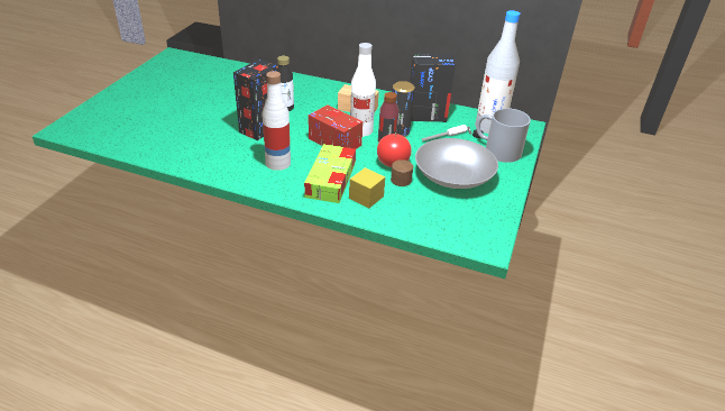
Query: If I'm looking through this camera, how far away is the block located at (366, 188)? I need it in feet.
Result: Approximately 4.1 feet.
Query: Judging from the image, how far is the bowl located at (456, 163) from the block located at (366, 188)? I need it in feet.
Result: Approximately 0.9 feet.
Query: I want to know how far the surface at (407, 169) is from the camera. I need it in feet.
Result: Approximately 4.3 feet.
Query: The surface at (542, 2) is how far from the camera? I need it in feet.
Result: Approximately 5.7 feet.
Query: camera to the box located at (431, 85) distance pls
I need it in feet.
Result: Approximately 4.9 feet.
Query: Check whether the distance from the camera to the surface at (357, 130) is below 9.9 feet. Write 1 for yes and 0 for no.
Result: 1
